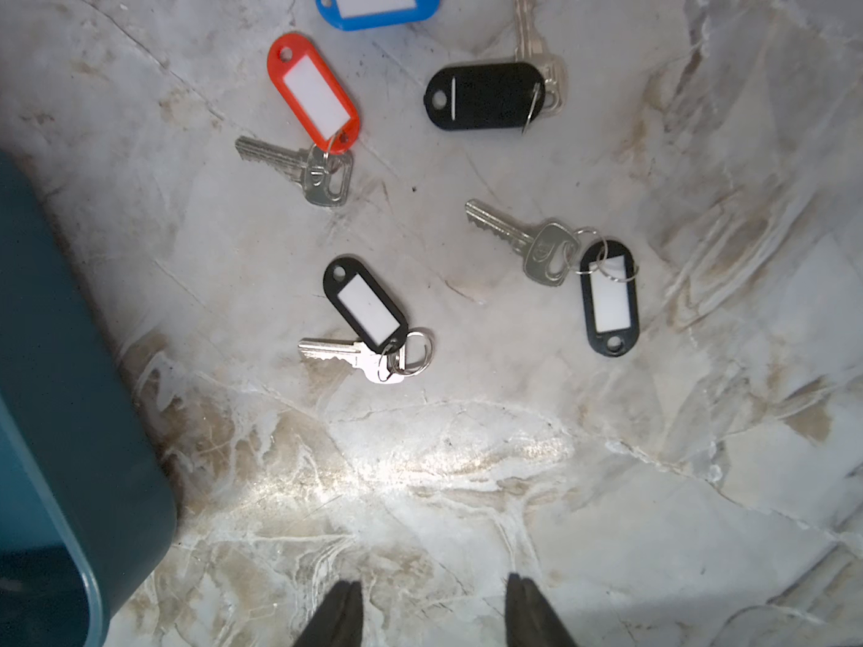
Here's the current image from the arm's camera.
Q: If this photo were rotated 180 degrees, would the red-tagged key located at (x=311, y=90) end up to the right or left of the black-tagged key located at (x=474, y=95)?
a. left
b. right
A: b
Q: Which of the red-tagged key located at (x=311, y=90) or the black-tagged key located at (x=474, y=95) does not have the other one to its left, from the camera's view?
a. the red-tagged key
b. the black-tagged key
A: a
